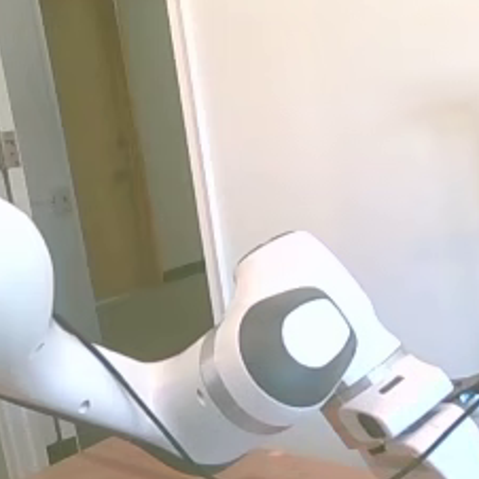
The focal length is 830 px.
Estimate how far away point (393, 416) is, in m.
0.600
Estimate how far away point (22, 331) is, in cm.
48.6
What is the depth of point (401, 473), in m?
0.694
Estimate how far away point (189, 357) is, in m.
0.627
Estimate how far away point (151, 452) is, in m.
0.654
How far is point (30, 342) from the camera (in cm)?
50.0
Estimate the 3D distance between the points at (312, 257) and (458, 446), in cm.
18.5
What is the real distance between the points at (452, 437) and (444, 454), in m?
0.014
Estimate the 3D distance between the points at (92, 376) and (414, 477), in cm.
26.9
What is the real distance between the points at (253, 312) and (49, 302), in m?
0.147
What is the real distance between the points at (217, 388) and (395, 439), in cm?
13.9
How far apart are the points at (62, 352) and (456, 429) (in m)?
0.289
